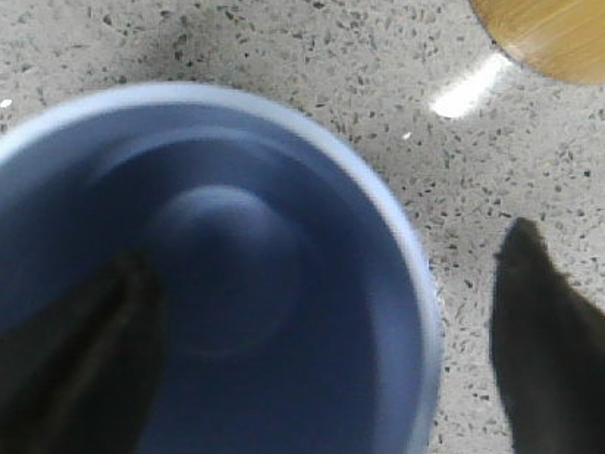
Between the point at (413, 130) and the cup at (188, 269), the distance is 8 centimetres.
In this image, the depth of the point at (200, 127) is roughly 14 centimetres.
In this image, the depth of the cup at (188, 269) is roughly 20 centimetres.
The point at (200, 127) and the point at (171, 74) sit about 8 centimetres from each other.
As the crow flies, the point at (544, 99) to the point at (200, 46) is 10 centimetres.
From the viewpoint of this photo, the point at (450, 59) is 21 centimetres away.
